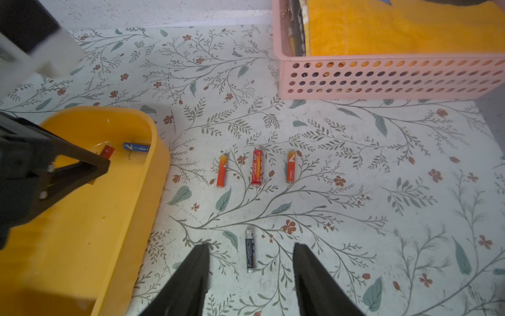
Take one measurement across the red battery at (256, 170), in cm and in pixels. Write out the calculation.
Actual size ≈ 4.7 cm
Edges: (256, 185), (257, 150)
Size in the image = √((257 − 256)² + (185 − 150)²) = 35 px
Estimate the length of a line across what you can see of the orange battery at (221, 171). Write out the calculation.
Actual size ≈ 4.4 cm
Edges: (220, 187), (224, 155)
Size in the image = √((224 − 220)² + (187 − 155)²) = 32 px
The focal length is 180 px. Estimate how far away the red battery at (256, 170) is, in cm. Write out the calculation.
Depth = focal length × actual size ÷ size in the image = 180 × 4.7 ÷ 35 = 24.2 cm
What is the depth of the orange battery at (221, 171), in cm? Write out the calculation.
Depth = focal length × actual size ÷ size in the image = 180 × 4.4 ÷ 32 = 24.8 cm
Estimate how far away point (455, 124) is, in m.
0.266
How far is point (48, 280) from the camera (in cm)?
21.1
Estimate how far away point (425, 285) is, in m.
0.193
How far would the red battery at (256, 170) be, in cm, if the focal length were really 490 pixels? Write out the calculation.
Depth = focal length × actual size ÷ size in the image = 490 × 4.7 ÷ 35 = 65.8 cm
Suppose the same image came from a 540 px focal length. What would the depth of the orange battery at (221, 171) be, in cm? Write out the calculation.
Depth = focal length × actual size ÷ size in the image = 540 × 4.4 ÷ 32 = 74.2 cm
